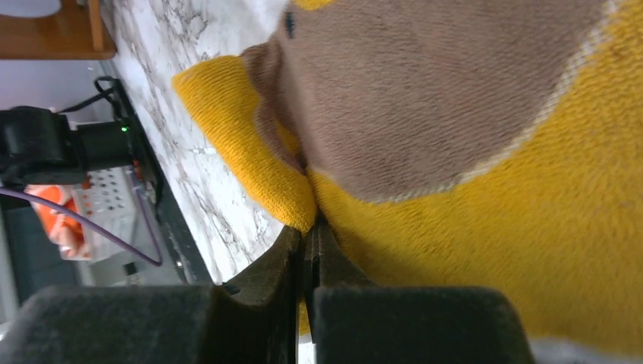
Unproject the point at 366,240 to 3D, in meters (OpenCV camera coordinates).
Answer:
(0.016, 0.021, 0.120)

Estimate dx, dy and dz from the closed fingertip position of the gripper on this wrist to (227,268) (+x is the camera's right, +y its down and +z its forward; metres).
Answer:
(-0.079, 0.057, 0.144)

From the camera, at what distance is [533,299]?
84 millimetres

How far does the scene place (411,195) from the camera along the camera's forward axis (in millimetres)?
102

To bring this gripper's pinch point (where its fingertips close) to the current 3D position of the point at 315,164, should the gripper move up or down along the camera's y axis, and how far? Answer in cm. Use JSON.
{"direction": "up", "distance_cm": 2.6}

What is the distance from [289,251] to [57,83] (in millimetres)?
740

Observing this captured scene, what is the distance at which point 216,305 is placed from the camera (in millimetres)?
34

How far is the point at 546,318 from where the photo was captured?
8.3 cm

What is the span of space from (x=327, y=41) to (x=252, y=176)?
56 mm

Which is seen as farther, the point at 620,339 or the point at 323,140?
the point at 323,140

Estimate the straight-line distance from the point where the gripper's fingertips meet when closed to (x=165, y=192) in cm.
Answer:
32.1

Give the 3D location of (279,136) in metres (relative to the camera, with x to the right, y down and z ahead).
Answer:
(-0.018, -0.020, 0.133)

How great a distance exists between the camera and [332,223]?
131 millimetres

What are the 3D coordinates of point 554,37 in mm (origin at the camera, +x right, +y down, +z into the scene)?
(48, -30, 67)

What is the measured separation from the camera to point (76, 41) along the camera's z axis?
1.353 ft

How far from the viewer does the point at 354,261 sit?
12.6 cm

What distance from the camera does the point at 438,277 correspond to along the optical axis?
10.2 cm

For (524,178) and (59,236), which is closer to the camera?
(524,178)

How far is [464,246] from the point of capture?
0.309ft

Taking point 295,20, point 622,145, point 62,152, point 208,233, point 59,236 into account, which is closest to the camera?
point 622,145

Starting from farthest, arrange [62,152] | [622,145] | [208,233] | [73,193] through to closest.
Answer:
[73,193] → [62,152] → [208,233] → [622,145]

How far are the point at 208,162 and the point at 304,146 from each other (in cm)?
16.4

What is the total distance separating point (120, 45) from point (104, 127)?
0.107 metres

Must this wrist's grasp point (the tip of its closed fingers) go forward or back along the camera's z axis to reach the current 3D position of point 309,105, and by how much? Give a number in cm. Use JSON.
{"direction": "back", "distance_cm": 2.8}

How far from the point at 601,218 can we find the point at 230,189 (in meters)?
0.221

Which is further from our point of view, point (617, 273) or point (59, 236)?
point (59, 236)
